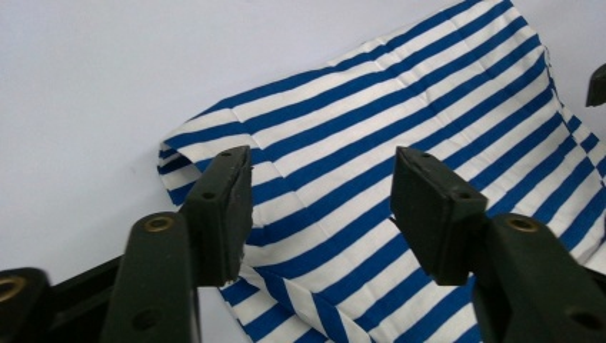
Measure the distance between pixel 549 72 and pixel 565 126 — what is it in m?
0.04

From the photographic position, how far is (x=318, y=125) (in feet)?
0.61

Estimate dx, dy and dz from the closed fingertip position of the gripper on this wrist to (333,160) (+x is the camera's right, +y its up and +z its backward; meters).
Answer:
(0.008, 0.008, -0.066)

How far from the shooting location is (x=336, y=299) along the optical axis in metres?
0.14

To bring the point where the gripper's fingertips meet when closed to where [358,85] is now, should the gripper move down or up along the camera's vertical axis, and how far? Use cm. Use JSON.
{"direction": "up", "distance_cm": 5.9}

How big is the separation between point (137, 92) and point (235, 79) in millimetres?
58

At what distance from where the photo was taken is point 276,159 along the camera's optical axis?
17.1 centimetres

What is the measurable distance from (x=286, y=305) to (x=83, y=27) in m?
0.20

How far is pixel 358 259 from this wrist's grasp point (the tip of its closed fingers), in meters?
0.06

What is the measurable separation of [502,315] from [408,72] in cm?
19.0

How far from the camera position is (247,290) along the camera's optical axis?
0.500ft

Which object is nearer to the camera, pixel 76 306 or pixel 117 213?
pixel 76 306

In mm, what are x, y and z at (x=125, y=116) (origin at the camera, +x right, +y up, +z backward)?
(-100, 31, -174)

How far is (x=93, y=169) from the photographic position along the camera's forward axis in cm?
16.0

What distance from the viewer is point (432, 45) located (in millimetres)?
233

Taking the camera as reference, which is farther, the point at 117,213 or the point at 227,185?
the point at 117,213

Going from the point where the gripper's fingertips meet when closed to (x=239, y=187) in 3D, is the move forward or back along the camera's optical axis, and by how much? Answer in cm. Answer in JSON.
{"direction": "back", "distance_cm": 2.2}

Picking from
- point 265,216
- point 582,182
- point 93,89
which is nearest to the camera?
point 265,216

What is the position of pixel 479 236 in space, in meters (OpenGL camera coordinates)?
(0.044, -0.016, -0.076)

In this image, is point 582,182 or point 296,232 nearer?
point 296,232

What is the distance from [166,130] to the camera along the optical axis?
6.93 inches

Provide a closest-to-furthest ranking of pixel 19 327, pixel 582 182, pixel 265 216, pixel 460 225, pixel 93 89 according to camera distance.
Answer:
pixel 19 327 → pixel 460 225 → pixel 265 216 → pixel 93 89 → pixel 582 182

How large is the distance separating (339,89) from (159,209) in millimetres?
129

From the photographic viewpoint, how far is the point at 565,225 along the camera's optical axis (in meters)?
0.19

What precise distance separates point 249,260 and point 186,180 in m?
0.06

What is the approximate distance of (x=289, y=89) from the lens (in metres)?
0.20

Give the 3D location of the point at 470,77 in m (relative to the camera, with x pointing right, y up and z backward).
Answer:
(0.124, 0.069, -0.228)
